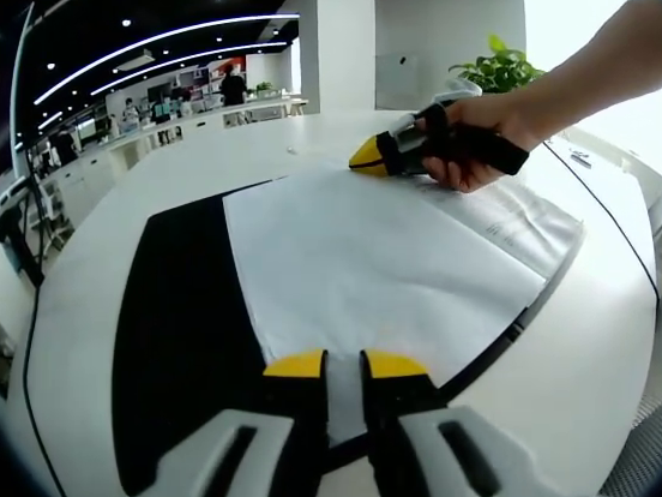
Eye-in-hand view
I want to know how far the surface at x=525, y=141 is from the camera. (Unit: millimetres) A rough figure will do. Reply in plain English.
Around 173 mm.
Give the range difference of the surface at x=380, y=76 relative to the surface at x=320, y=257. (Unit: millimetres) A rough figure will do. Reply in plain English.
Around 2830 mm deeper.
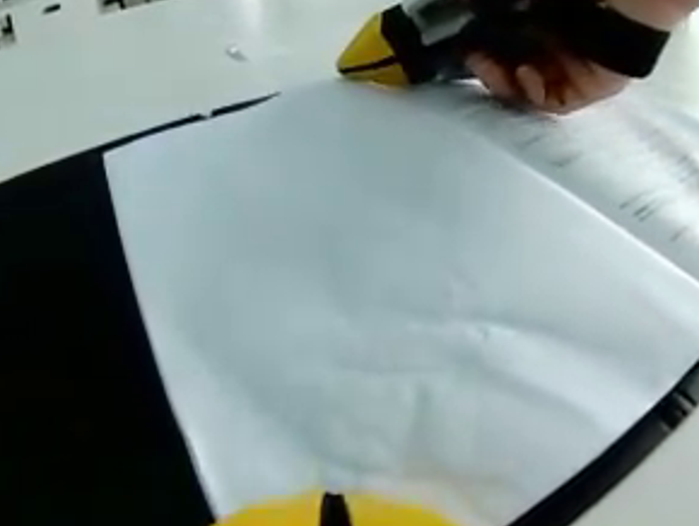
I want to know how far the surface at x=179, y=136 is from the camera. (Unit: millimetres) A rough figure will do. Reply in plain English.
Around 303 mm.
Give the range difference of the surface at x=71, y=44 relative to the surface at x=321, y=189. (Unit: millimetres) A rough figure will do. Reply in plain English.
Around 390 mm deeper.
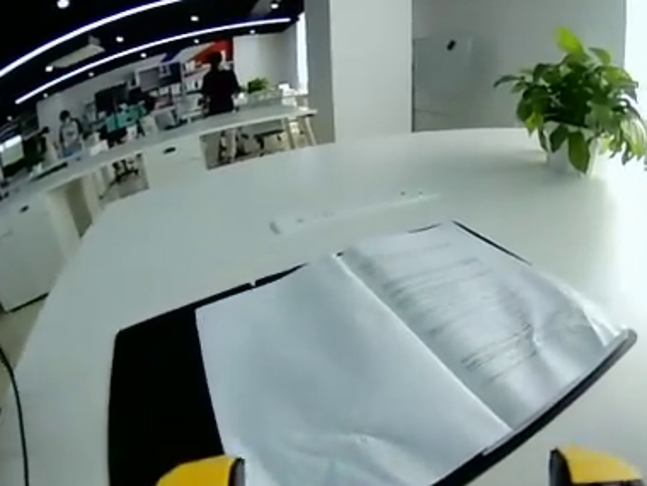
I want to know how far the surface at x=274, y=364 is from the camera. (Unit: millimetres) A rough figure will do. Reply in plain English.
Around 303 mm.
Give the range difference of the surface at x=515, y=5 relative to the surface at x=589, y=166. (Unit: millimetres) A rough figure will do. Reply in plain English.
Around 1585 mm deeper.
